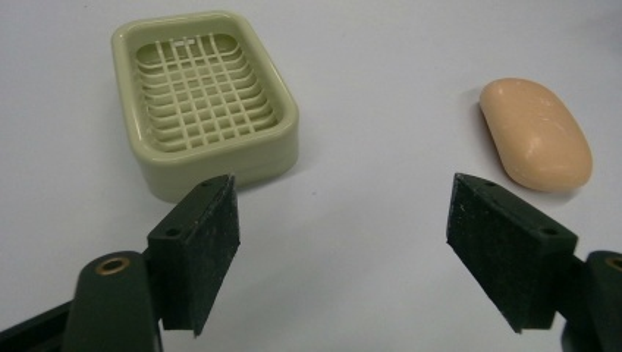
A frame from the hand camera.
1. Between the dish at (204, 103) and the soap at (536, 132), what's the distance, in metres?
0.202
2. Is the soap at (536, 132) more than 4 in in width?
no
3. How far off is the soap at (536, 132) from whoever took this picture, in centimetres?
19.1
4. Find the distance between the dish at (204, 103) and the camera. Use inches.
7.6
